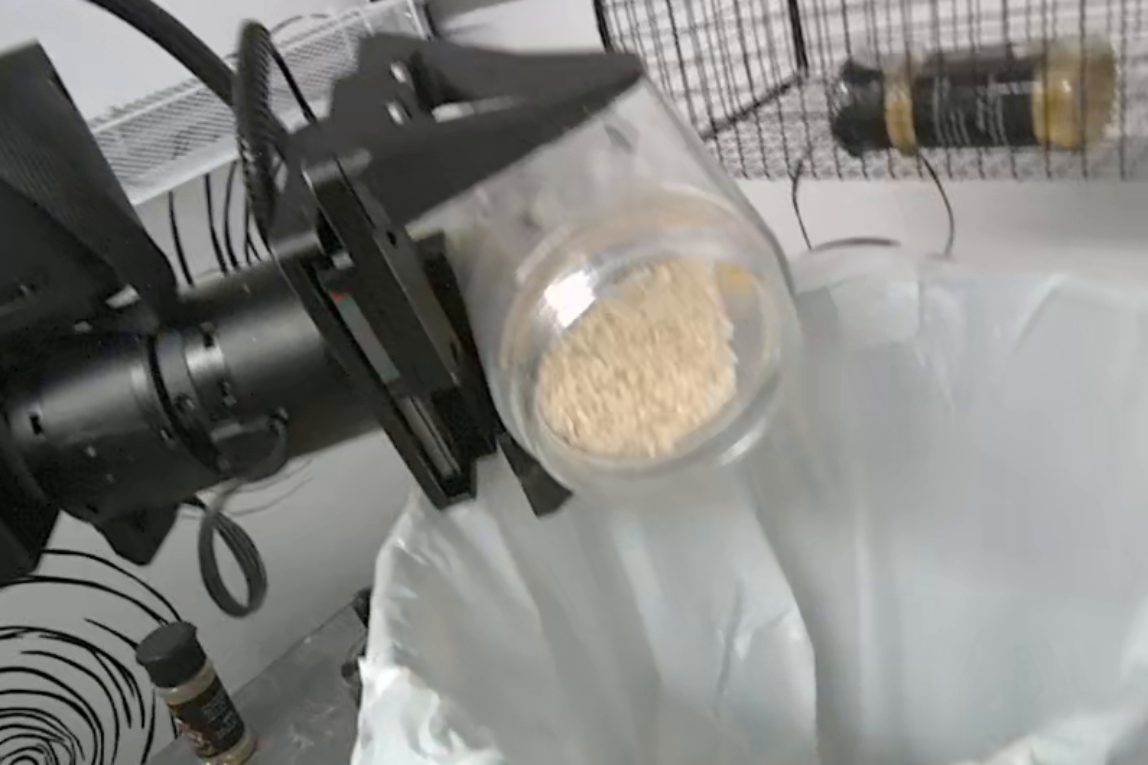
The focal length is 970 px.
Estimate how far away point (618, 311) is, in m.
0.243
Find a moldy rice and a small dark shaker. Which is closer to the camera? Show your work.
Moldy rice: at (634, 360), depth ≈ 25.0 cm
Small dark shaker: at (205, 709), depth ≈ 68.5 cm
Comparison: 25.0 < 68.5
Closer: moldy rice
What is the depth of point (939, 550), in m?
0.388
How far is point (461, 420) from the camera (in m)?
0.301
